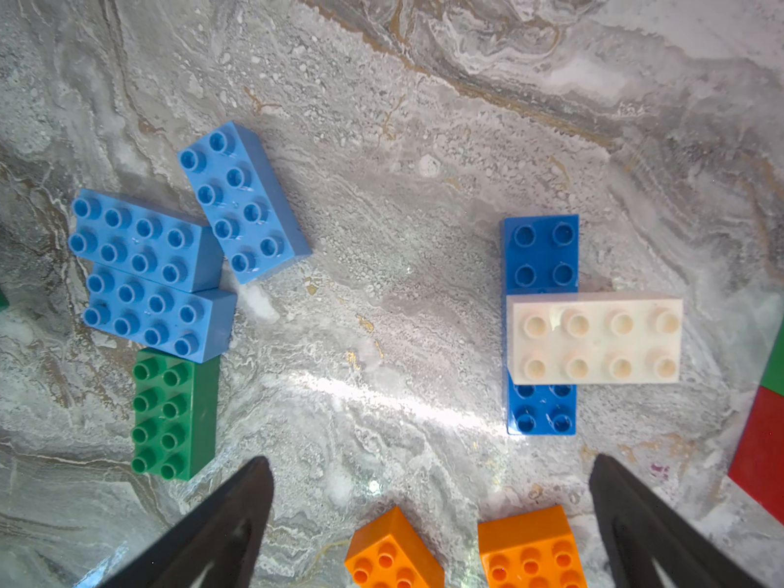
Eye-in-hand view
Operator: Does the left side of the frame lie nearer to the white brick seen at <594, 339> than the right side does?
Robot: No.
Operator: If the photo were rotated a quarter turn clockwise, would the white brick seen at <594, 339> end up nearer the top or bottom?
Robot: Bottom.
Operator: If this image were spun half a turn, would the gripper appear right of the dark blue brick seen at <541, 245>?
Robot: Yes.
